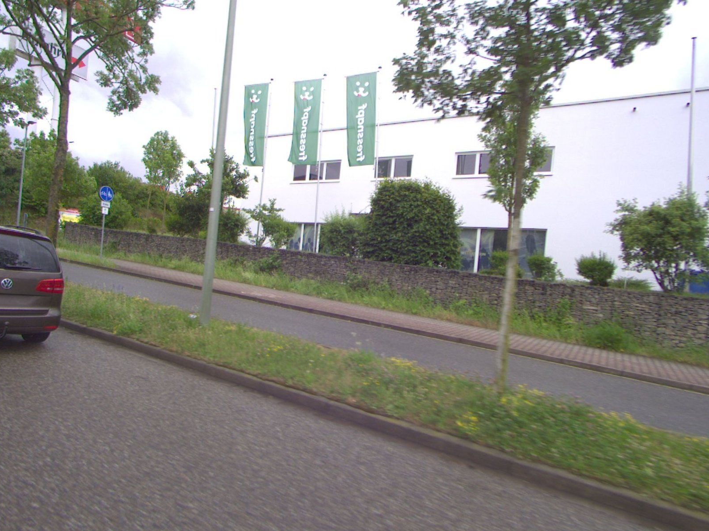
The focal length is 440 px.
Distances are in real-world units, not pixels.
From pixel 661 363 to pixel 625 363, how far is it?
1147 mm

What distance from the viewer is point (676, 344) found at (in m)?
11.2

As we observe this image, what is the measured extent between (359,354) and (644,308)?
898cm

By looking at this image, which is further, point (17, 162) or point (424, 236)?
point (17, 162)

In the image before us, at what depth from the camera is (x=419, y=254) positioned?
51.9ft

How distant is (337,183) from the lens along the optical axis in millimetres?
27829

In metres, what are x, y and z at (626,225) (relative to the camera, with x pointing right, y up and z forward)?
(8.08, 1.15, 13.36)

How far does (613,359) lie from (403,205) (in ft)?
27.8

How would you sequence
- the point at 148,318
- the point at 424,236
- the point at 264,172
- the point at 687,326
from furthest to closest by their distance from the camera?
the point at 264,172 → the point at 424,236 → the point at 687,326 → the point at 148,318

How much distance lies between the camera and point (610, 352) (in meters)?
10.3

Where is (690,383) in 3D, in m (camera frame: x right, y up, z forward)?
(5.85, -1.99, 7.81)

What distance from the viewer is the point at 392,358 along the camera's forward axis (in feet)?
20.5

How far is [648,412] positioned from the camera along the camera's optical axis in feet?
19.5

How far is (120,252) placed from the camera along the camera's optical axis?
22.5m

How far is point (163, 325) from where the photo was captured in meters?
7.32

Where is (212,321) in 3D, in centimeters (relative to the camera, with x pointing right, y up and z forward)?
(-258, -98, 784)

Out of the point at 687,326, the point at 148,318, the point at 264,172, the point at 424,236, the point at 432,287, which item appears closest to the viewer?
the point at 148,318

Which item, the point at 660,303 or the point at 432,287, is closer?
the point at 660,303

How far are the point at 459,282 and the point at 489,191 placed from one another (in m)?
9.08

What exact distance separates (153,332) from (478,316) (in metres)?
9.29

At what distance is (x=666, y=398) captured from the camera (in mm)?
6890

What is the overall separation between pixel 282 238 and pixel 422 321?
372 inches
